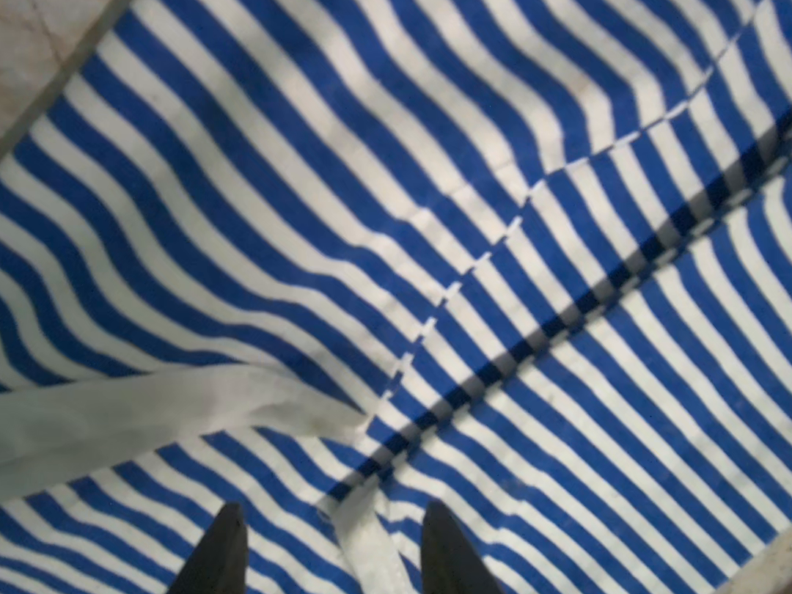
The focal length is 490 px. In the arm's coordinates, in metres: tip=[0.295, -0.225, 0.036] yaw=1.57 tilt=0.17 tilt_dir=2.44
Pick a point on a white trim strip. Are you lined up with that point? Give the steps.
White trim strip: pixel (382, 576)
Going straight down, the gripper lands at: (318, 420)
Offset right in the image ≈ 0.018 m
Offset up in the image ≈ -0.051 m
Image right, in the arm's axes = (cos(yaw), sin(yaw)) = (cos(1.57), sin(1.57)) = (0.001, 1.000)
Image up, in the arm's axes = (-sin(yaw), cos(yaw)) = (-1.000, 0.001)
Move = offset right × image right + offset up × image up = 0.018 × (0.001, 1.000) + (-0.051) × (-1.000, 0.001) = (0.051, 0.018) m
Target = tip + move = (0.295, -0.225) + (0.051, 0.018) = (0.346, -0.207) m
Length of the move = √(0.051² + 0.018²) = 0.054 m
Lined up (within 0.02 m)? 0.054 ≥ 0.02, so no
